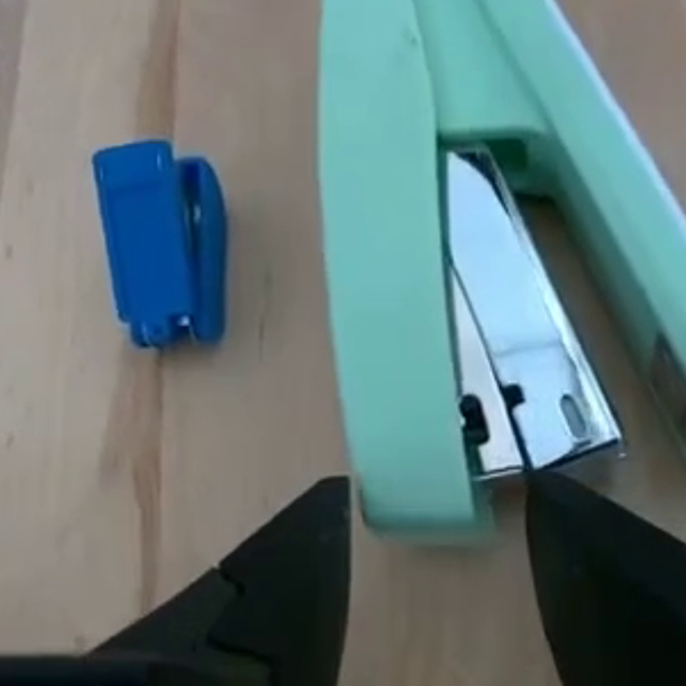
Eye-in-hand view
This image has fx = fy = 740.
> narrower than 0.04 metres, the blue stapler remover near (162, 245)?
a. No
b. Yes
b
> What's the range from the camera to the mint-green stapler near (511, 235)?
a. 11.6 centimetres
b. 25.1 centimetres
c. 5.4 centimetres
a
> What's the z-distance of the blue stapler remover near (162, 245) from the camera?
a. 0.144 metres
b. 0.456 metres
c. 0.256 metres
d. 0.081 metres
a
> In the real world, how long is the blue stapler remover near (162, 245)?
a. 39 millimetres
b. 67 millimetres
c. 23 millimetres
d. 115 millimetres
a
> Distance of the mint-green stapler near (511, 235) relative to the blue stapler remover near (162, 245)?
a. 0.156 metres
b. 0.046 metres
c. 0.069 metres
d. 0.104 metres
c
